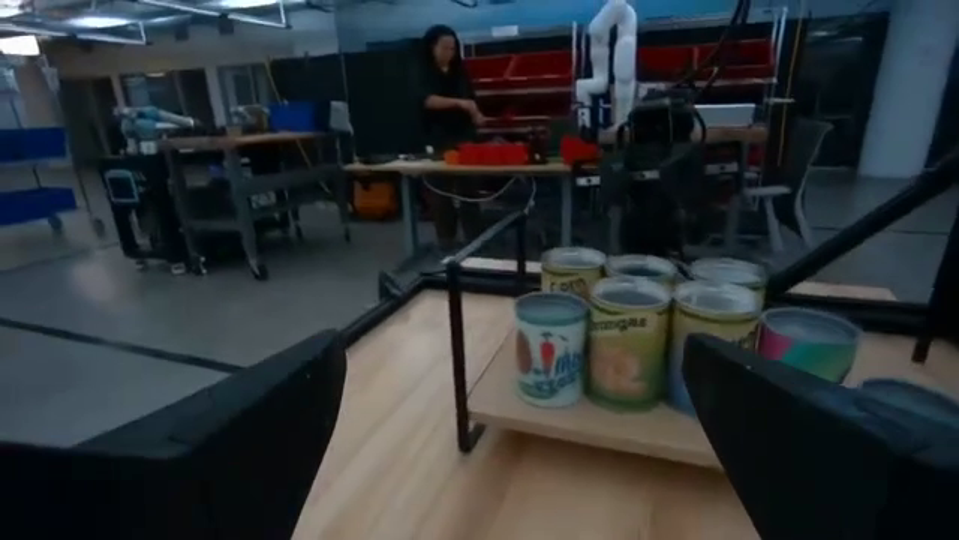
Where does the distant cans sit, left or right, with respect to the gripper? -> right
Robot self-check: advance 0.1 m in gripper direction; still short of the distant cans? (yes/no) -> yes
